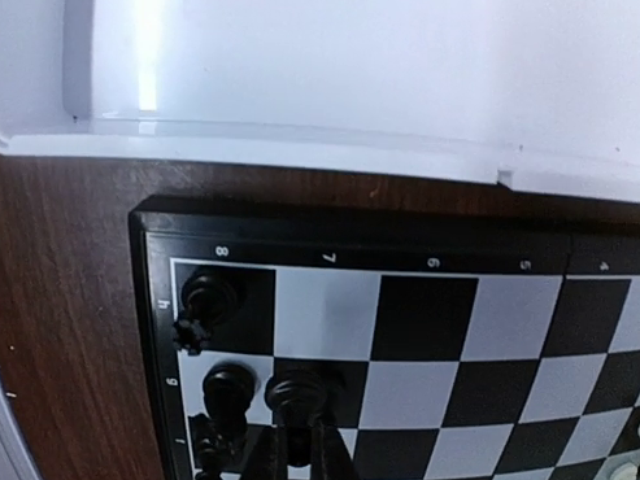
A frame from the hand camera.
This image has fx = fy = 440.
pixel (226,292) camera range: 12.8 centimetres
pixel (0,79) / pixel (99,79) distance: 3.6 centimetres
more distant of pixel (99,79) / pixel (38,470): pixel (38,470)
